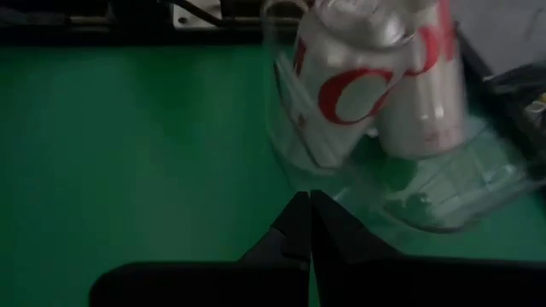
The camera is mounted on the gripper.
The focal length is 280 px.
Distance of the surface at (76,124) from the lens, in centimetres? approx. 23.7 centimeters
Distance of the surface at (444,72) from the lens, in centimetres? approx. 18.7 centimeters
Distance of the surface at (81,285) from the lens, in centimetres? approx. 17.5 centimeters
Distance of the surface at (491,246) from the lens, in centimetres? approx. 21.9 centimeters
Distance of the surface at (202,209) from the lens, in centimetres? approx. 21.0 centimeters
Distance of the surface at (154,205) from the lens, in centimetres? approx. 20.9 centimeters
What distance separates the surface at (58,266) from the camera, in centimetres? approx. 17.9 centimeters
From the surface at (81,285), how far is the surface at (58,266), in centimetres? approx. 2.1 centimeters
